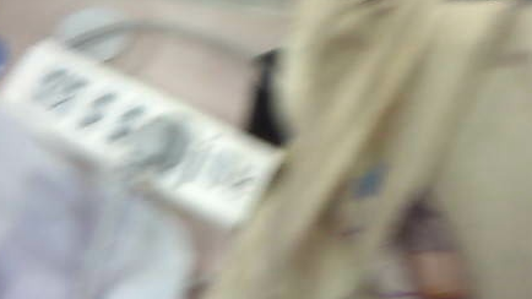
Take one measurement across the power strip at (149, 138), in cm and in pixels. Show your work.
Physical span ≈ 19.5 cm
Opposite edges: (14, 70), (261, 194)
Apparent span = √((261 − 14)² + (194 − 70)²) = 276 px
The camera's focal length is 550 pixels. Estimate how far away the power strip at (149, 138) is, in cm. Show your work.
Depth = focal length × physical span ÷ apparent span = 550 × 19.5 ÷ 276 = 38.9 cm
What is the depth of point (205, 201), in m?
0.367
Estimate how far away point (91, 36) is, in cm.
45.6
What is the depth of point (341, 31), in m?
0.341
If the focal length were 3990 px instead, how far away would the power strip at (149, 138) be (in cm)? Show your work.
Depth = focal length × physical span ÷ apparent span = 3990 × 19.5 ÷ 276 = 281.9 cm
